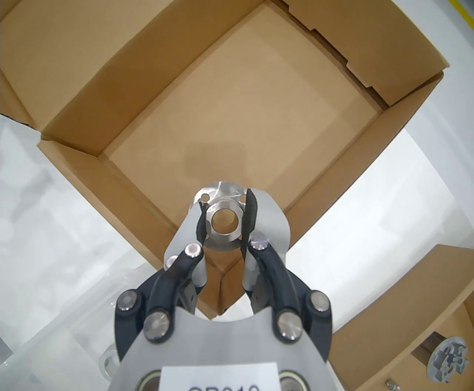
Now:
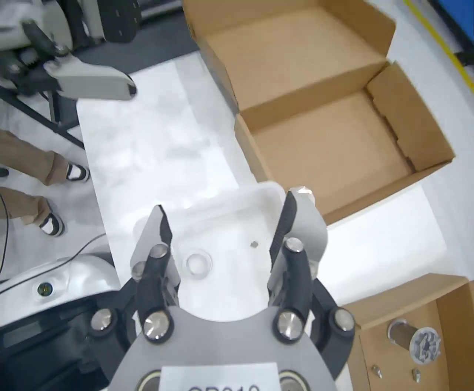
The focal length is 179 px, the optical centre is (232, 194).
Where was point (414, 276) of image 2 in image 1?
[418, 258]
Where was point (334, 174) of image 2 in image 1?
[264, 160]
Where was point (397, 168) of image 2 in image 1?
[359, 110]
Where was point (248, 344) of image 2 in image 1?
on the gripper
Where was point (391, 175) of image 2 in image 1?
[352, 125]
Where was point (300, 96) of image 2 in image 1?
[148, 52]
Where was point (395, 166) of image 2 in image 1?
[354, 108]
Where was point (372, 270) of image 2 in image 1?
[359, 276]
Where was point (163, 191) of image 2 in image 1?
[34, 287]
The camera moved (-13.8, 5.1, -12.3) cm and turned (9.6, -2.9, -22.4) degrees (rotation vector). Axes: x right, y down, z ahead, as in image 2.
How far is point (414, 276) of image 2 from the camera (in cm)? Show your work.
In image 1: (418, 258)
Lens distortion: too large to triangulate
Estimated depth ~ 29.7 cm
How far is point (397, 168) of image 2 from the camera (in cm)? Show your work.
In image 1: (359, 110)
Lens distortion: too large to triangulate
Estimated depth ~ 32.3 cm
